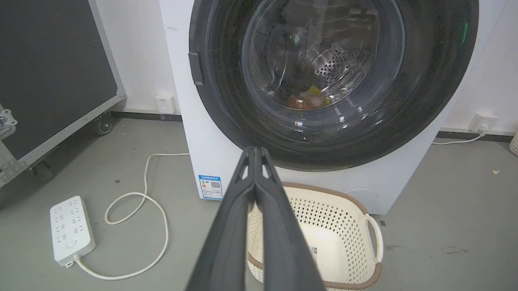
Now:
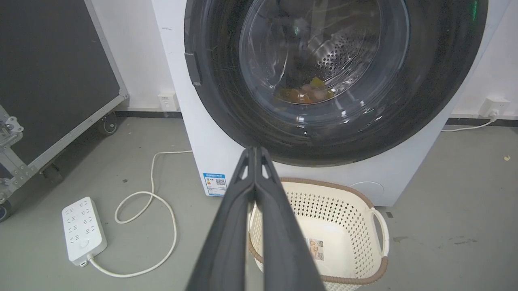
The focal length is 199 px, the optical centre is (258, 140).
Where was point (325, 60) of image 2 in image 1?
[322, 70]
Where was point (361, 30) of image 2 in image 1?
[360, 40]
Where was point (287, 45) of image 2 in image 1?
[286, 53]
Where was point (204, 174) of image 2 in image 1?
[199, 176]
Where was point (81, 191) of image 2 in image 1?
[71, 190]
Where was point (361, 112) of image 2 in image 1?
[359, 118]
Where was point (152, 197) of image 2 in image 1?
[144, 198]
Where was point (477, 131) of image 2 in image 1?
[467, 145]
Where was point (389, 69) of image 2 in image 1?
[386, 78]
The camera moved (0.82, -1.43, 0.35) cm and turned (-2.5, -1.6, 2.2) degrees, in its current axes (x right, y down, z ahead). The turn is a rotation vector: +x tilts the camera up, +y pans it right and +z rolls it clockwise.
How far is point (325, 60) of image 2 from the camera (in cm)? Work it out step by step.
Match in image 1: (322, 70)
Lens distortion: small
With the camera's turn undone = (322, 70) rotated by (2.5, 1.6, -2.2) degrees = (326, 57)
Parallax in y = 57 − 60 = -3 px, too small to triangulate
Depth ≈ 40.4 cm
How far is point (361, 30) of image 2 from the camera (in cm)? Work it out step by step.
Match in image 1: (360, 40)
Lens distortion: small
With the camera's turn undone = (360, 40) rotated by (2.5, 1.6, -2.2) degrees = (365, 23)
Parallax in y = 23 − 30 = -7 px, too small to triangulate
Depth ≈ 35.7 cm
